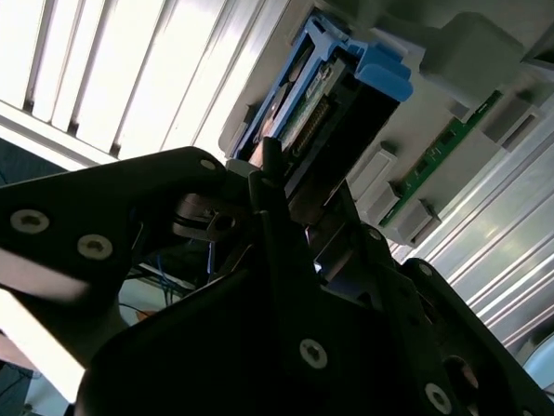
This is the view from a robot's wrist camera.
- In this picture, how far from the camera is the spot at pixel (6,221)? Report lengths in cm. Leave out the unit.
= 6.5
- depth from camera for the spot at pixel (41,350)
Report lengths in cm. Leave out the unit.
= 6.5
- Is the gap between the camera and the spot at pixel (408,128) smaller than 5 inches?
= No
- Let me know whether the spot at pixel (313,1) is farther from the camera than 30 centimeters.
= No
